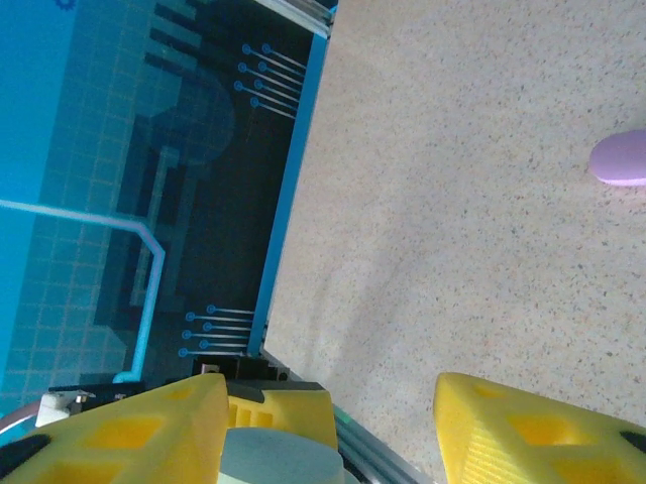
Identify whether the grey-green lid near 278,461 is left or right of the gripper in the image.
I'd say left.
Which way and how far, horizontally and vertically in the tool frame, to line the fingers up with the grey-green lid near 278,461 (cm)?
Move the gripper 1.6 centimetres left and 4.5 centimetres down.
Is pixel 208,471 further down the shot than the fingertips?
Yes.
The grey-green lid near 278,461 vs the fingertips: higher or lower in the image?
In the image, the grey-green lid near 278,461 appears lower than the fingertips.
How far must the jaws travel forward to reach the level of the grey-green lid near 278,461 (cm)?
1.4 centimetres from the fingertips.
